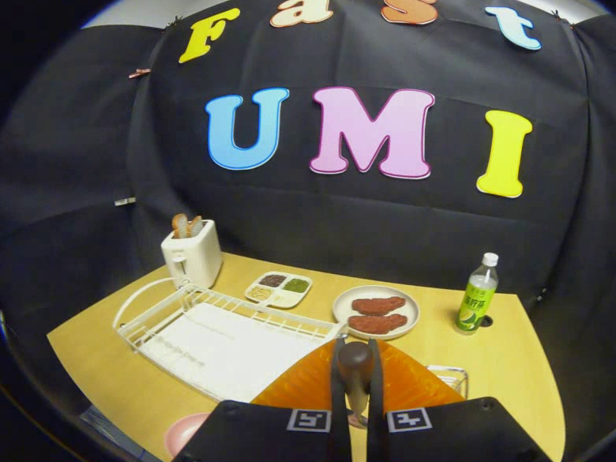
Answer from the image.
**Which one is more distant from the lens: the white toaster near (193, 253) or the green bottle near (476, 294)?
(1) the white toaster (2) the green bottle**
(1) the white toaster

**camera to the sectioned dish near (278, 288) longer than camera to the ribbed orange plate near (302, 388)?
(1) No (2) Yes**
(2) Yes

**Work out how far the spot at (399, 416) is from the camera's viewpoint.
(1) 3.3in (2) 2.3in (3) 1.5in**
(2) 2.3in

